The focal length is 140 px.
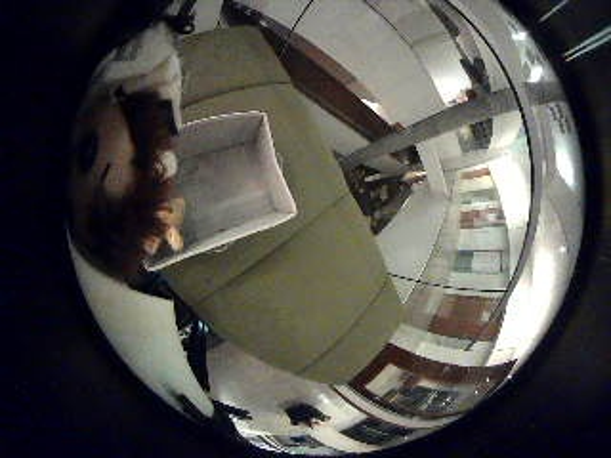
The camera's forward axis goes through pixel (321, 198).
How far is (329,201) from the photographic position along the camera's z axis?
570 millimetres

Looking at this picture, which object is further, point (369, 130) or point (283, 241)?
point (369, 130)

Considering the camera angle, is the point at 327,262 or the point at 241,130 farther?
the point at 327,262

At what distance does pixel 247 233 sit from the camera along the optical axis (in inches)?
9.51

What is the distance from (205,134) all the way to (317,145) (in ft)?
1.357

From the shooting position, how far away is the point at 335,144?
5497mm

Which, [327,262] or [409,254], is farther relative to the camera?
[409,254]

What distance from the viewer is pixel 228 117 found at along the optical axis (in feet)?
0.773

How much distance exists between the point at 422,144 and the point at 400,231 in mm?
2986

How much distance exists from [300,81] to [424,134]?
163.32 inches

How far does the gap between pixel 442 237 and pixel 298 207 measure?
3.790 meters

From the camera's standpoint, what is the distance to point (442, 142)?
420.3cm

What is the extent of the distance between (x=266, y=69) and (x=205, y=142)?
1.544 feet

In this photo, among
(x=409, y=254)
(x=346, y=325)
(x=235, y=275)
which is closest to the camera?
(x=235, y=275)

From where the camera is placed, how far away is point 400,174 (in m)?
6.601

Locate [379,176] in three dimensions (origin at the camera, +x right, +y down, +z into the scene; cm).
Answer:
(278.0, -88.9, 697.0)

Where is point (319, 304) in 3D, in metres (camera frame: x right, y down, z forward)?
(-0.015, 0.427, 0.473)

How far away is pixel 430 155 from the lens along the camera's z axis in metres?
4.009

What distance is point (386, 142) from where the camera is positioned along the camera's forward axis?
14.846 ft

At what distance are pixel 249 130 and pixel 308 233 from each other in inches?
14.72

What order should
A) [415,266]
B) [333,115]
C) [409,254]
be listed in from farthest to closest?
[333,115]
[409,254]
[415,266]

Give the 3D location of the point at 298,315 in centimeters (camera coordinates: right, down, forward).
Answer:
(-9.1, 44.3, 41.9)

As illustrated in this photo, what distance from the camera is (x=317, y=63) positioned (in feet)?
12.703
